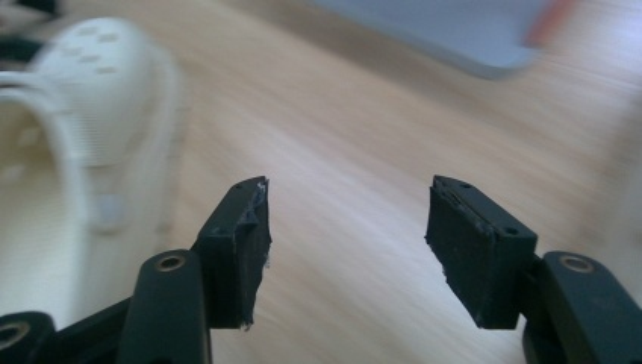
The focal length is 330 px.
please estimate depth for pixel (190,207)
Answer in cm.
approximately 23.0 cm
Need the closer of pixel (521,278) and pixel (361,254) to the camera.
pixel (521,278)
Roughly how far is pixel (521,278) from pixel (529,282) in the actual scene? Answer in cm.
approximately 0.2 cm
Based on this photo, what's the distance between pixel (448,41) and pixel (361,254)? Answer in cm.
approximately 18.0 cm
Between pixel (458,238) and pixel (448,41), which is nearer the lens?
pixel (458,238)
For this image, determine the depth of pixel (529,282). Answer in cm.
approximately 6.8 cm
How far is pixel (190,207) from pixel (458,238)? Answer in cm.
approximately 19.3 cm
